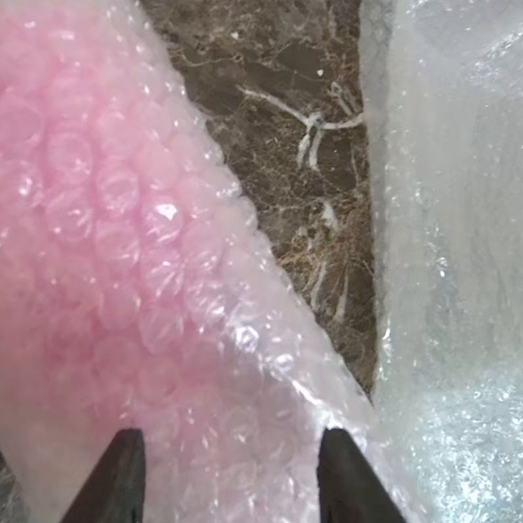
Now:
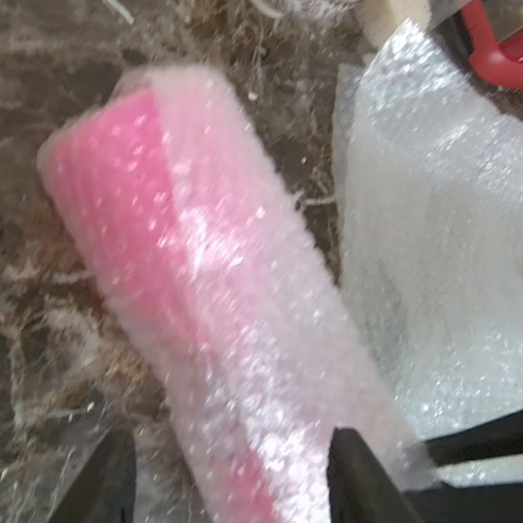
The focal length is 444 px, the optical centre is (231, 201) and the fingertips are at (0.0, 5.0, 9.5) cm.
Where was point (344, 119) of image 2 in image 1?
[375, 14]
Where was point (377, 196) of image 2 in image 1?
[416, 118]
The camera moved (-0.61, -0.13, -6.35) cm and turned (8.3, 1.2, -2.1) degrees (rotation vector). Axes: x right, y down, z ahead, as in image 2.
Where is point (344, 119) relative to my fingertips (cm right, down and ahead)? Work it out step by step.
Match in image 1: (375, 14)
Lens distortion: small, but non-square pixels can throw off triangulation
Estimated depth ~ 30.7 cm
Right of the camera ~ 7.9 cm
Down from the camera ~ -5.3 cm
From the fingertips = (right, down, depth) - fingertips = (7.9, -5.3, 30.7) - (0.0, 5.0, 9.5) = (7.9, -10.3, 21.2) cm
Is that point where the fingertips would close? no
